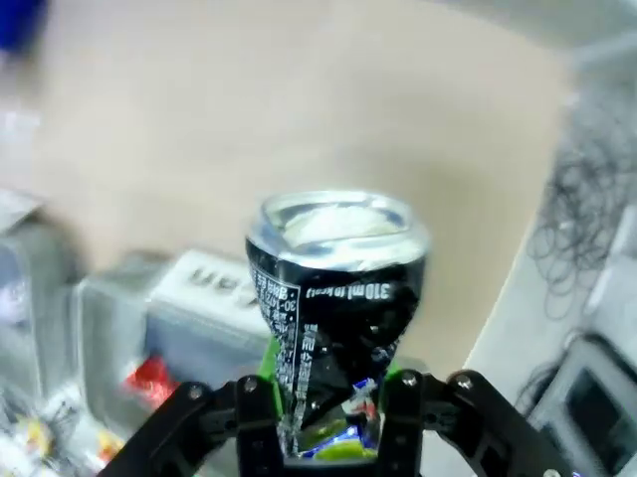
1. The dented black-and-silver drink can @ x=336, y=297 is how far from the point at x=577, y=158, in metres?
1.346 metres
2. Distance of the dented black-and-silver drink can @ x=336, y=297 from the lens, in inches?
3.8 inches
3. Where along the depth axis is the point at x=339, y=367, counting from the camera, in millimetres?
102 millimetres
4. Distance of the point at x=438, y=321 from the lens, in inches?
13.1 inches
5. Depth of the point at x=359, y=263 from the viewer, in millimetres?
95 millimetres
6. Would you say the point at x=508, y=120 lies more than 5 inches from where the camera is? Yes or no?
yes
